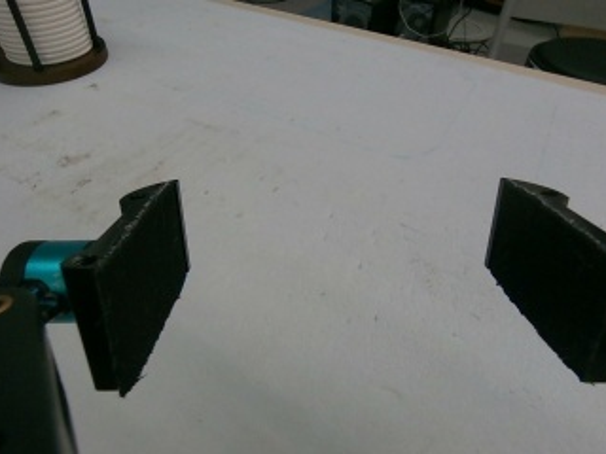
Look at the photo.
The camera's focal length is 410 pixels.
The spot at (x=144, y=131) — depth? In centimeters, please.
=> 31.8 cm
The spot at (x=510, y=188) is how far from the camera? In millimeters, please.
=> 105 mm
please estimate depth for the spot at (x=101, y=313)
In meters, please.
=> 0.072 m
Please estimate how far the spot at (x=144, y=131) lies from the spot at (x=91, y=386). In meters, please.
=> 0.204 m
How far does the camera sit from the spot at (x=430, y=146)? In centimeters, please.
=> 30.9 cm
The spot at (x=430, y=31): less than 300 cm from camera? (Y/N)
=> Y
